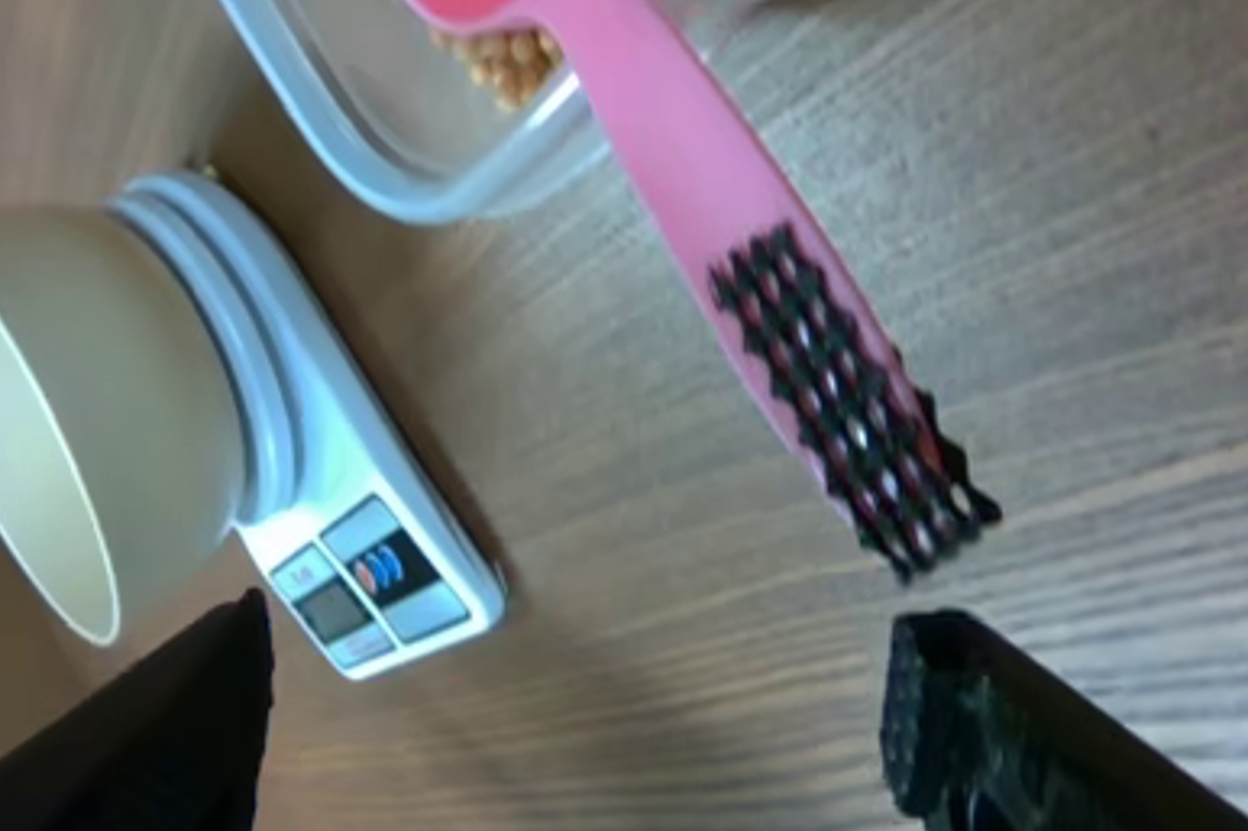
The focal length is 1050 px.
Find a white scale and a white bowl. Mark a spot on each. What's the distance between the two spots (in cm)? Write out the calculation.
White scale: at (383, 577), depth ~ 39.3 cm
White bowl: at (72, 370), depth ~ 31.5 cm
Difference across the image ~ 11.5 cm
Depth difference = 39.3 - 31.5 = 7.8 cm
Straight-line distance = sqrt(difference across the image**2 + depth difference**2) = sqrt(11.5**2 + 7.8**2) = 13.9 cm
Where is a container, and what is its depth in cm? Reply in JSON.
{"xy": [337, 27], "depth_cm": 21.3}
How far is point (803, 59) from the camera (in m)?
0.21
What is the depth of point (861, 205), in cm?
21.2
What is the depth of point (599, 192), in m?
0.26
